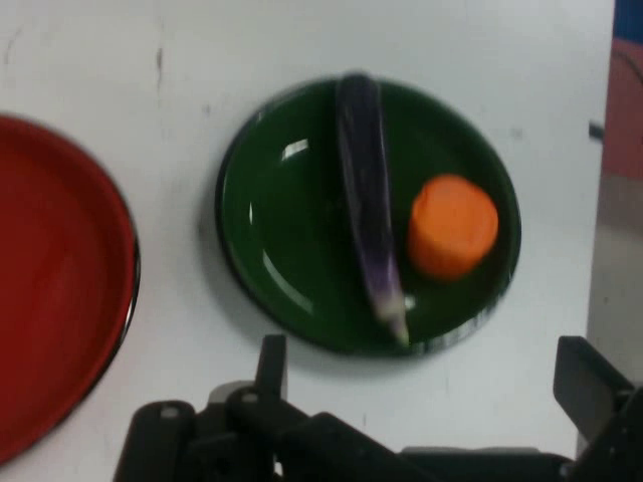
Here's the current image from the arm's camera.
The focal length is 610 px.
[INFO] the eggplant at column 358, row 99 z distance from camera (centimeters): 45.6
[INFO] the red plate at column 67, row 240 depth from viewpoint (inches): 16.1
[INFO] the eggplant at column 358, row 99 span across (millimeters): 29
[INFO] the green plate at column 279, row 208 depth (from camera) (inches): 17.6
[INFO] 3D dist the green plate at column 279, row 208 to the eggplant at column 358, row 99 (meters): 0.101
